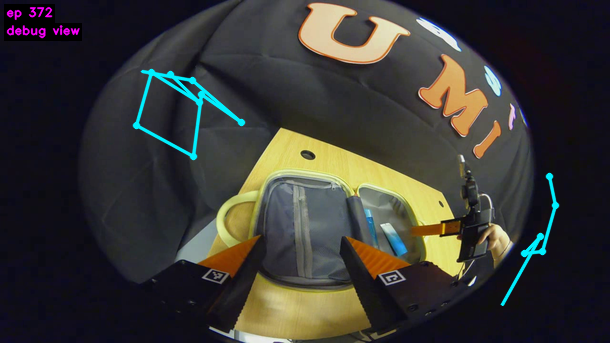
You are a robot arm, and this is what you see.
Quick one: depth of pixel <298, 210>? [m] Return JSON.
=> {"value_m": 0.329}
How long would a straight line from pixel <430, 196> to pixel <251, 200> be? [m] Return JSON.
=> {"value_m": 0.949}
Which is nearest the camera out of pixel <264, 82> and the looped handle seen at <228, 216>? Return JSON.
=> {"value": "looped handle seen at <228, 216>"}
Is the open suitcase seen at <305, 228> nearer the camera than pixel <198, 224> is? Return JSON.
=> {"value": true}
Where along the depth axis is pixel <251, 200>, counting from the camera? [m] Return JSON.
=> {"value_m": 0.320}
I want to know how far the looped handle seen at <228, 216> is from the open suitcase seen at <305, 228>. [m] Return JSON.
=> {"value_m": 0.166}
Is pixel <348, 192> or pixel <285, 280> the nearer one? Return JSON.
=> {"value": "pixel <285, 280>"}
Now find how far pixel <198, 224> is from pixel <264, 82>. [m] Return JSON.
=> {"value_m": 1.058}
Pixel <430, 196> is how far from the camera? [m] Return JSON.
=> {"value_m": 0.677}
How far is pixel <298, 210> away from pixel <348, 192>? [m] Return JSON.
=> {"value_m": 0.150}
